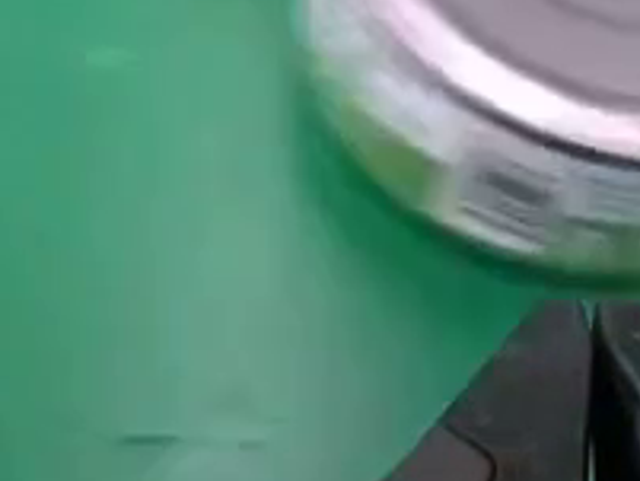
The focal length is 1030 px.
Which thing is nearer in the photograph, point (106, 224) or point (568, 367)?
point (568, 367)

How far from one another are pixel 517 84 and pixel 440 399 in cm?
4.4

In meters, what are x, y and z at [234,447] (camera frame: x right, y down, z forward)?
(-0.010, 0.024, 0.128)

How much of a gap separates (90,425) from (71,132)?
1.67 inches

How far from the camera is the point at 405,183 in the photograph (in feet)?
0.419

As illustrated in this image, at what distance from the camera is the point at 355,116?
0.128 metres

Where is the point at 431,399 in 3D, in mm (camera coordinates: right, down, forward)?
(15, 20, 133)

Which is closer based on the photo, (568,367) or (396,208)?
(568,367)

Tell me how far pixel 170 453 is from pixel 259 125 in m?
0.049

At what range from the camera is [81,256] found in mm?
139

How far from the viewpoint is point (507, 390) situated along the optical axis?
8.1cm

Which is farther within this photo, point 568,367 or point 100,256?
point 100,256

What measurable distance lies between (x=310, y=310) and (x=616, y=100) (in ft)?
0.165

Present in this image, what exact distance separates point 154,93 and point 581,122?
0.227 feet

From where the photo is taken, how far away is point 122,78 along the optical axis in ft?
0.505

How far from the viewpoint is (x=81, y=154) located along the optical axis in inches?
5.79

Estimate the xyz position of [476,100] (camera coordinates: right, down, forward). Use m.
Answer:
(0.017, -0.015, 0.109)

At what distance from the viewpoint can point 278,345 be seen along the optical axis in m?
0.135

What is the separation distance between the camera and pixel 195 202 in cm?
14.5

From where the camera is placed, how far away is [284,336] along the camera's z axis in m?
0.136
